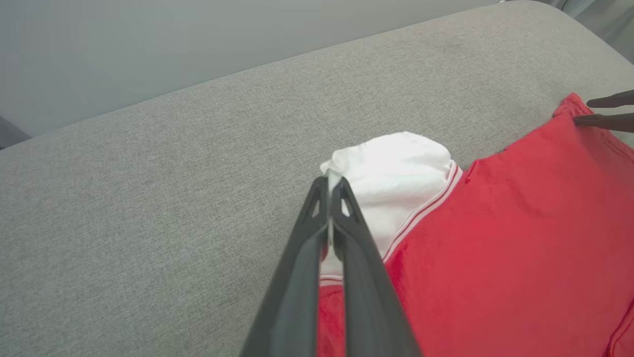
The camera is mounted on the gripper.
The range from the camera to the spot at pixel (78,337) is 161 millimeters.
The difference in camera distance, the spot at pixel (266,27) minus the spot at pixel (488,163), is 190 millimeters.
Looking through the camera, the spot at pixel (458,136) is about 257 millimeters away.
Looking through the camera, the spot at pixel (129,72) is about 384 millimeters away.
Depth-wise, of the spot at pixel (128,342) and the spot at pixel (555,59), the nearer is the spot at pixel (128,342).
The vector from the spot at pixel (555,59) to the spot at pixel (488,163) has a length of 273 millimeters.
